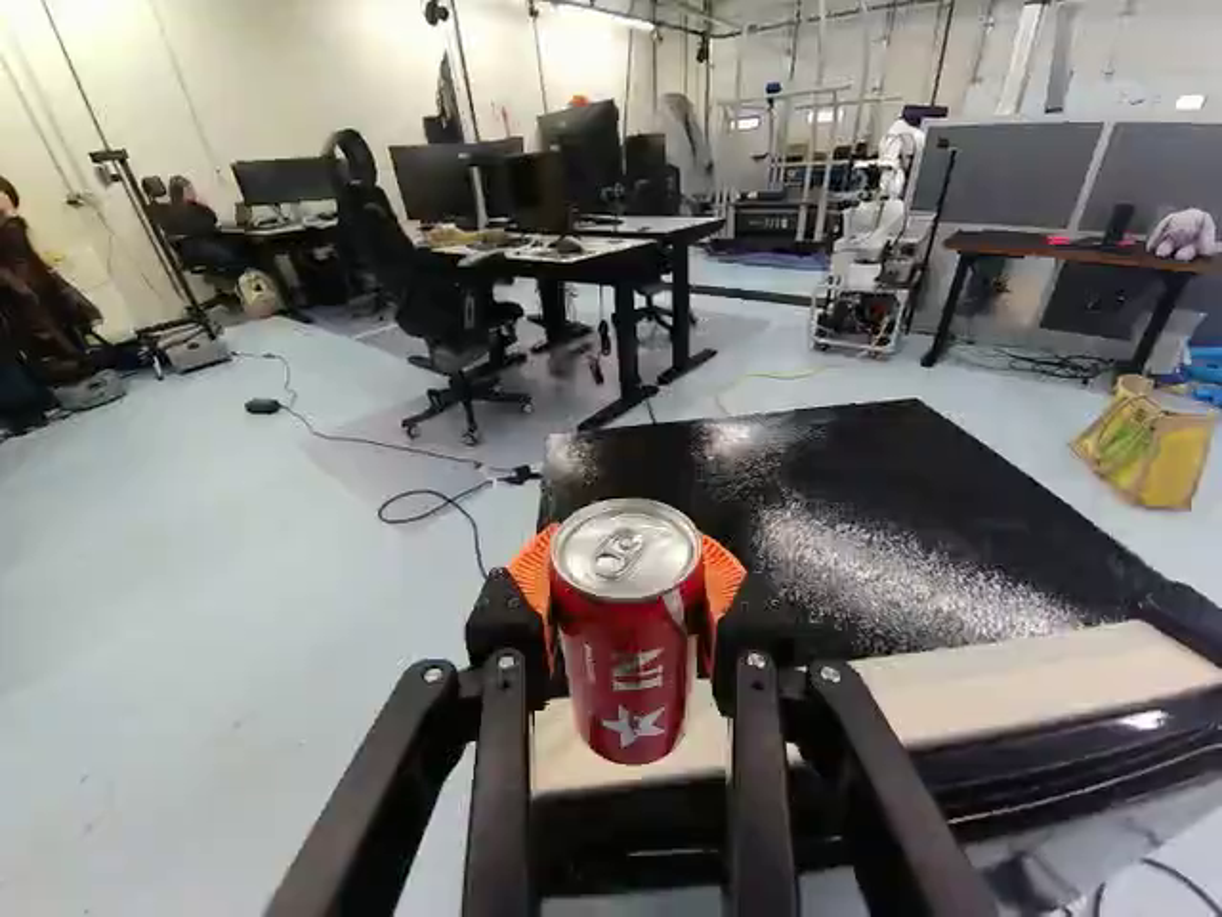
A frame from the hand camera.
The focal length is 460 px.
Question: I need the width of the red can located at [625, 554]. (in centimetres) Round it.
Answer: ~4cm

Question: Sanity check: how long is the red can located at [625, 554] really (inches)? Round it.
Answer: ~4in

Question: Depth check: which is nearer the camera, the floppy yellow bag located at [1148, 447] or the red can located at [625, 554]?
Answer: The red can

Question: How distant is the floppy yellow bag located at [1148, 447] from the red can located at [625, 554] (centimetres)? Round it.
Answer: ~227cm

